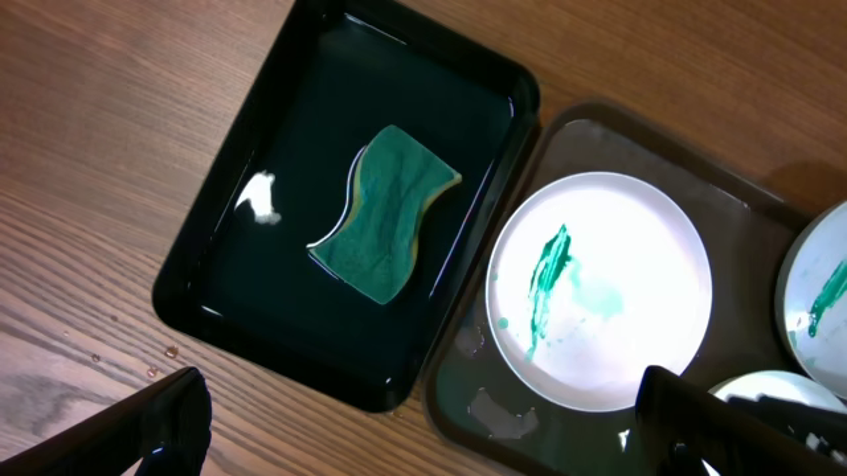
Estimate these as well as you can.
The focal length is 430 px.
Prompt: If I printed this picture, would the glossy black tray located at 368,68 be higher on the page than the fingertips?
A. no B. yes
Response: B. yes

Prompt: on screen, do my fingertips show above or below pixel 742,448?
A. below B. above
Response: B. above

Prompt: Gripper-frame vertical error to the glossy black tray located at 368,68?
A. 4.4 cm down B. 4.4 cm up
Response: B. 4.4 cm up

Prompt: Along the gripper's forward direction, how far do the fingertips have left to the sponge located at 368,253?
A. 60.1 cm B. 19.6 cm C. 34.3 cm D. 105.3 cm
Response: B. 19.6 cm

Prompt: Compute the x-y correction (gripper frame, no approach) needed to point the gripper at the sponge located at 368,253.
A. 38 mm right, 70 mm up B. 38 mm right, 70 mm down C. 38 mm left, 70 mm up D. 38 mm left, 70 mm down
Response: D. 38 mm left, 70 mm down

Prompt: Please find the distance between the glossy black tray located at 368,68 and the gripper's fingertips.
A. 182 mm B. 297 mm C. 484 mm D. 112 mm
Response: B. 297 mm

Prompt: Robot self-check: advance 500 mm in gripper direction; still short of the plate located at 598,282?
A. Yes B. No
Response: B. No

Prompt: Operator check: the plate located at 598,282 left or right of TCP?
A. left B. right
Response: B. right

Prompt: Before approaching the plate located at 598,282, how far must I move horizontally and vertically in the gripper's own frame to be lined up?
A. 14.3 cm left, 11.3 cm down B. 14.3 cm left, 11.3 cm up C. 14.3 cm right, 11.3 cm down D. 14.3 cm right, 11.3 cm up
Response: C. 14.3 cm right, 11.3 cm down

